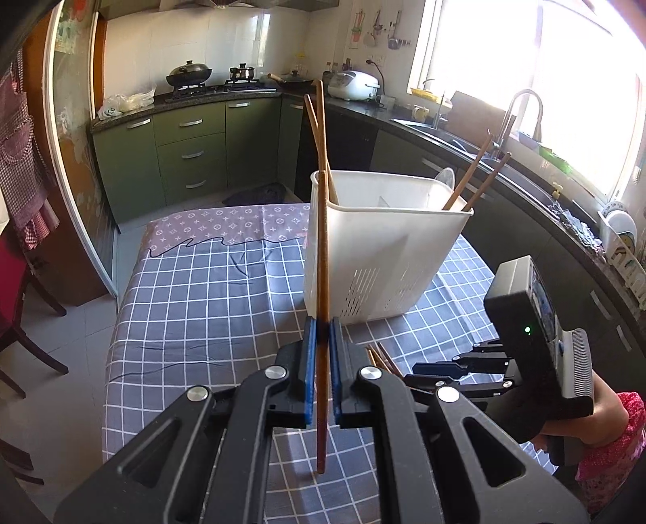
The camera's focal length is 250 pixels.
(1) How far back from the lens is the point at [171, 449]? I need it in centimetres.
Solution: about 4.2 centimeters
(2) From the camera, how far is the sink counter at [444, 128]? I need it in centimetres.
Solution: about 109.1 centimeters
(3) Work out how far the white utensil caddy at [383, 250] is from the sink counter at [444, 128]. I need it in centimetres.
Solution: about 131.2 centimeters
